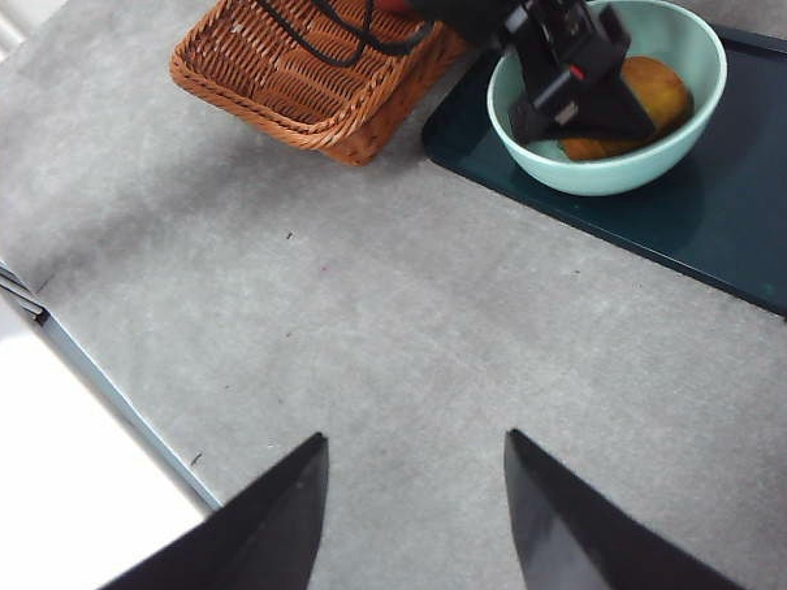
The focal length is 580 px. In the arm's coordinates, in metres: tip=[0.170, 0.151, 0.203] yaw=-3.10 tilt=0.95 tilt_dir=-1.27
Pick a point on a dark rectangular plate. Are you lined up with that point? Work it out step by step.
Dark rectangular plate: pixel (729, 220)
Going straight down, the gripper lands at: (544, 565)
Gap right in the image ≈ 0.115 m
Gap up in the image ≈ 0.165 m
Image right, in the arm's axes = (cos(yaw), sin(yaw)) = (cos(-3.10), sin(-3.10)) = (-0.999, -0.042)
Image up, in the arm's axes = (-sin(yaw), cos(yaw)) = (0.042, -0.999)
Move = gap right · image right + gap up · image up = 0.115 · (-0.999, -0.042) + 0.165 · (0.042, -0.999) = (-0.108, -0.170) m
New position = tip + move = (0.170, 0.151) + (-0.108, -0.170) = (0.062, -0.019) m
Length of the move = √((-0.108)² + (-0.170)²) = 0.201 m
Lined up (within 0.02 m)? 0.201 ≥ 0.02, so no
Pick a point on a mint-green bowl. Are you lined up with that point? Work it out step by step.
Mint-green bowl: pixel (667, 33)
Going straight down, the gripper lands at: (544, 565)
Gap right in the image ≈ 0.102 m
Gap up in the image ≈ 0.262 m
Image right, in the arm's axes = (cos(yaw), sin(yaw)) = (cos(-3.10), sin(-3.10)) = (-0.999, -0.042)
Image up, in the arm's axes = (-sin(yaw), cos(yaw)) = (0.042, -0.999)
Move = gap right · image right + gap up · image up = 0.102 · (-0.999, -0.042) + 0.262 · (0.042, -0.999) = (-0.091, -0.266) m
New position = tip + move = (0.170, 0.151) + (-0.091, -0.266) = (0.079, -0.115) m
Length of the move = √((-0.091)² + (-0.266)²) = 0.281 m
Lined up (within 0.02 m)? 0.281 ≥ 0.02, so no
